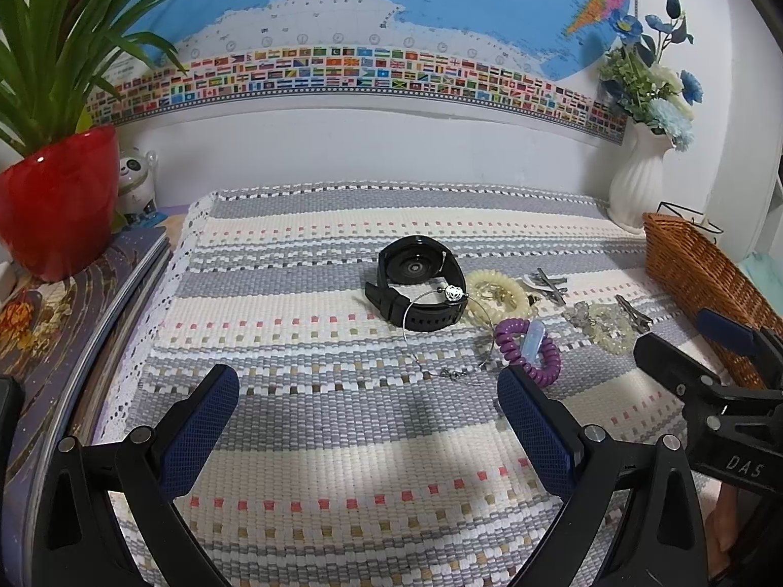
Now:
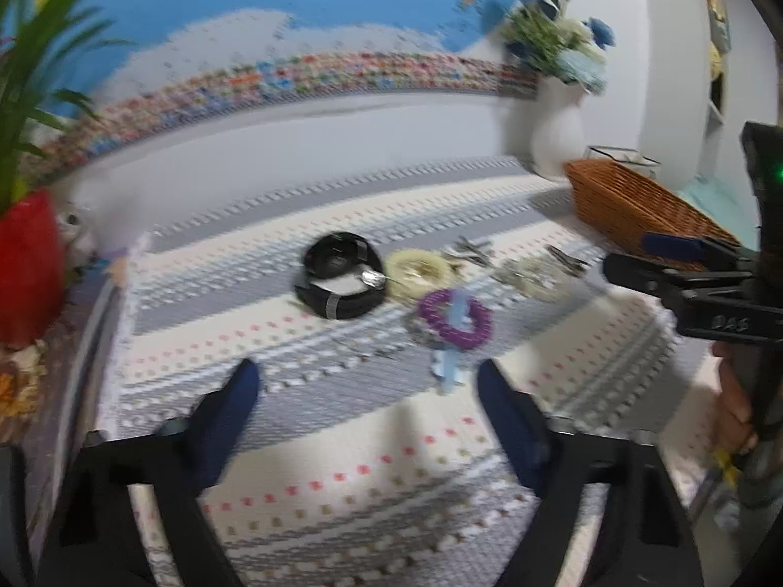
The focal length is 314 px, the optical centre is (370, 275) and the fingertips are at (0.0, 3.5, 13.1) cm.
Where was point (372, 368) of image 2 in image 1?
[434, 388]
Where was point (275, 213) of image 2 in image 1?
[351, 203]
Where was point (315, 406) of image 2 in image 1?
[366, 416]
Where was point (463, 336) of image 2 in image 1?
[532, 371]
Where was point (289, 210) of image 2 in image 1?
[367, 203]
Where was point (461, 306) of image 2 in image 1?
[536, 340]
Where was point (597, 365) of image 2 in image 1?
[647, 427]
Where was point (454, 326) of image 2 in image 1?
[527, 360]
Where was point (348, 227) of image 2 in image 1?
[427, 234]
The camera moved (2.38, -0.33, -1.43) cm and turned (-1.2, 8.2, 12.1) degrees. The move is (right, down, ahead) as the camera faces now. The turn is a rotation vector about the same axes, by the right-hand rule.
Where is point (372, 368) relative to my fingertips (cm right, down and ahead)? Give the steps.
In image 1: (434, 388)
Lens distortion: too large to triangulate
Depth: about 19.0 cm
Right of the camera: about 0.1 cm
Down from the camera: about 5.8 cm
From the fingertips = (right, down, depth) - fingertips = (0.1, 5.8, 19.0) - (0.0, 3.5, 13.1) = (0.1, 2.3, 5.9) cm
Would the fingertips close on that exact spot? no
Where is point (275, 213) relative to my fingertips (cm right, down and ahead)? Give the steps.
In image 1: (351, 203)
Lens distortion: too large to triangulate
Depth: about 34.2 cm
Right of the camera: about -10.9 cm
Down from the camera: about -7.1 cm
From the fingertips = (right, down, depth) - fingertips = (-10.9, -7.1, 34.2) - (0.0, 3.5, 13.1) = (-10.9, -10.6, 21.1) cm
Would the fingertips close on that exact spot? no
